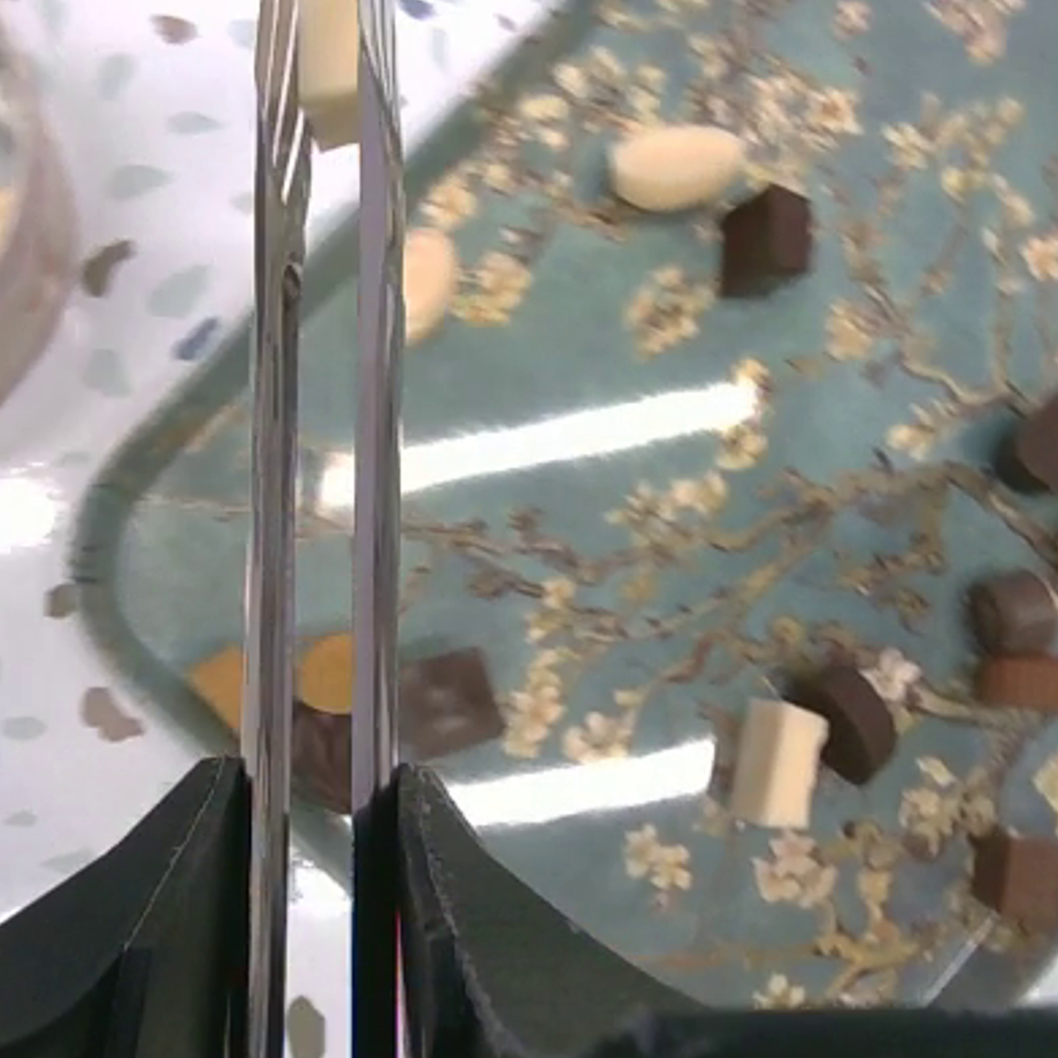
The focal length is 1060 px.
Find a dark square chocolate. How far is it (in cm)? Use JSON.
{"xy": [450, 713], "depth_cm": 29.2}
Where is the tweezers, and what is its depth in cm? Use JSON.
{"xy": [282, 125], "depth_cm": 15.0}
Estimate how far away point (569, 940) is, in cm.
8.6
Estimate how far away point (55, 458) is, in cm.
30.3
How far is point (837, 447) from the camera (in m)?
0.325
